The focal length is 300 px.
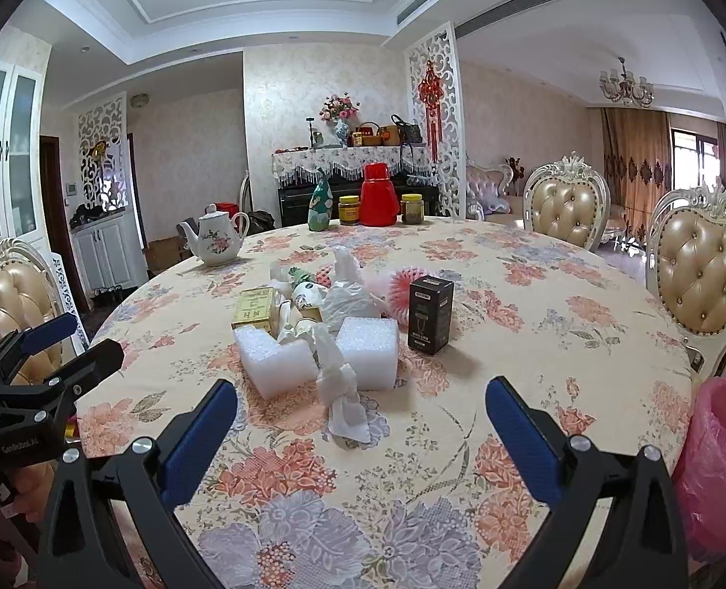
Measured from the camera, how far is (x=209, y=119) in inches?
123.64

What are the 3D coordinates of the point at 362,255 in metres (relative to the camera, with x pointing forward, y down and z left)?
(0.764, -0.100, 0.001)

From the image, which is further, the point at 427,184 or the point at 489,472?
the point at 427,184

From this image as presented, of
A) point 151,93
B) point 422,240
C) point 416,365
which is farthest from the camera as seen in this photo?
point 151,93

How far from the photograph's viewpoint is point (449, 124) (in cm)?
240.1

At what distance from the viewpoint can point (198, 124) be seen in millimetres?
3110

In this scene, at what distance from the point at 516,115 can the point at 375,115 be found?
2207mm

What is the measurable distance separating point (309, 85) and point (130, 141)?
8.896 feet

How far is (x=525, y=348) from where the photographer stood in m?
0.341

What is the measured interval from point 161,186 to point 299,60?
249.2 cm

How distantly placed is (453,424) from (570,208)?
4.565 ft

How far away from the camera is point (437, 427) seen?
247mm

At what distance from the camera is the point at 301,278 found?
1.766ft

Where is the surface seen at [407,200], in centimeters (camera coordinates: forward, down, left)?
(107.2, -35.1, -16.6)

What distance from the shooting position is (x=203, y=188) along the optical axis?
345.8cm

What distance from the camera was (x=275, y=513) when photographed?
0.557 feet

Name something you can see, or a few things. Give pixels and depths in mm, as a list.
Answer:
- floral table (534,328): 383 mm

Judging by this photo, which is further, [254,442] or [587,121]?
[587,121]
